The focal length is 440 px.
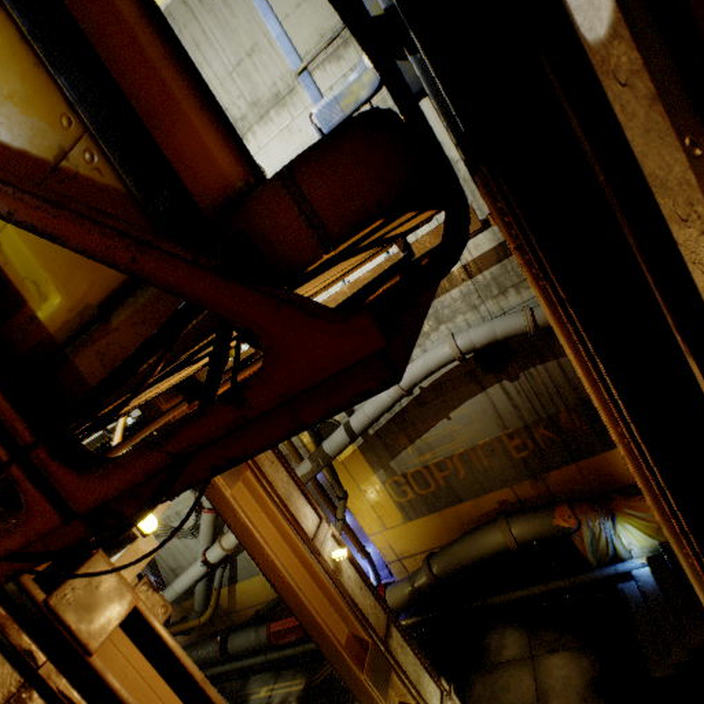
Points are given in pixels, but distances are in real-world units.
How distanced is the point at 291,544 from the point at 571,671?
23.4 ft

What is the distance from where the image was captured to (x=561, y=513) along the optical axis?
9.84 meters

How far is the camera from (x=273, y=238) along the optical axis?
1130 mm

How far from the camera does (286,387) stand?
1068mm

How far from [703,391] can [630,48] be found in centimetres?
87

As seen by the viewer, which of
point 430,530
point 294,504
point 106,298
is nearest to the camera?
point 106,298

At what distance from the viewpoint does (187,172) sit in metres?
1.13

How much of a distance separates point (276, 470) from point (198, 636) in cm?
1515

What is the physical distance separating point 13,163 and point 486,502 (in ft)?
39.3

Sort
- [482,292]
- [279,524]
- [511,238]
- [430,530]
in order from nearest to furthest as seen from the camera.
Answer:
[511,238] < [279,524] < [482,292] < [430,530]

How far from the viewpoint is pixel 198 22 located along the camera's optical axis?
9.68 metres

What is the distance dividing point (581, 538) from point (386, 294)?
10.4 meters

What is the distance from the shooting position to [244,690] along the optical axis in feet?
41.1

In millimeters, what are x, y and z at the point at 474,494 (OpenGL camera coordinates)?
(3191, -3767, -11411)

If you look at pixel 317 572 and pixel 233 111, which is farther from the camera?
pixel 233 111

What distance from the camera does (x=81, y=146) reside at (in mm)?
1183

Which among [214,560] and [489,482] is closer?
[489,482]

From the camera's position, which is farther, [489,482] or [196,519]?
[196,519]

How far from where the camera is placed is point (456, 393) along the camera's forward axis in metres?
10.7

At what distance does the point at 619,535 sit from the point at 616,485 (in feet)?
4.58

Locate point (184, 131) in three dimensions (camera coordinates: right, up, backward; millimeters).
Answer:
(-414, 542, -1104)

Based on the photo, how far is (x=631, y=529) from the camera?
934cm

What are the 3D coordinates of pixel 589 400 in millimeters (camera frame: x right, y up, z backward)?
(5352, -1111, -10011)
